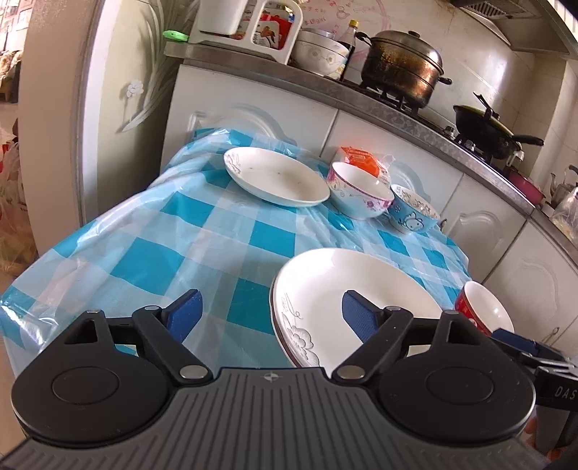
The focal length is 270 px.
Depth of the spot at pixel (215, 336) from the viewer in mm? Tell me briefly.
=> About 181 mm.
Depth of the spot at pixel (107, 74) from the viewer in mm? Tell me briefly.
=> About 370 mm.
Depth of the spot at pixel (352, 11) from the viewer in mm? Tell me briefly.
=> About 753 mm.
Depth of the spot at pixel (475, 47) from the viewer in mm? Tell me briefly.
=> About 656 mm.
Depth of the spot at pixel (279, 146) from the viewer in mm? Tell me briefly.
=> About 565 mm.
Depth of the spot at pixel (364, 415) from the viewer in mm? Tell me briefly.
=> About 43 mm.
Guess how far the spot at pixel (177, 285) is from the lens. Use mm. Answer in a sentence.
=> It's roughly 203 mm from the lens.
